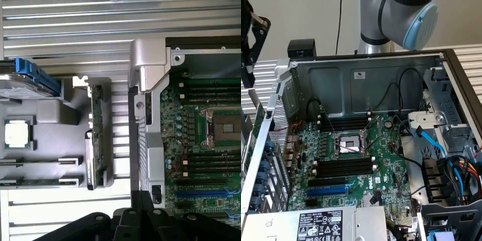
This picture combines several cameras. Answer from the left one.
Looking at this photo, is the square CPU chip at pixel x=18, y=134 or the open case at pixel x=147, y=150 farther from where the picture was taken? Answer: square CPU chip
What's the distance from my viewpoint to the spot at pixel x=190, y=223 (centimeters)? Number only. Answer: 9.5
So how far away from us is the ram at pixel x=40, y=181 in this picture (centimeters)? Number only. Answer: 36.1
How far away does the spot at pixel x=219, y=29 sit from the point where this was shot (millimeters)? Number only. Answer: 372
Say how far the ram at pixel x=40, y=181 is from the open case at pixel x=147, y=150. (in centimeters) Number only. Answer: 24.7
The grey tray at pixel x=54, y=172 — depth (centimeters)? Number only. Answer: 36.9
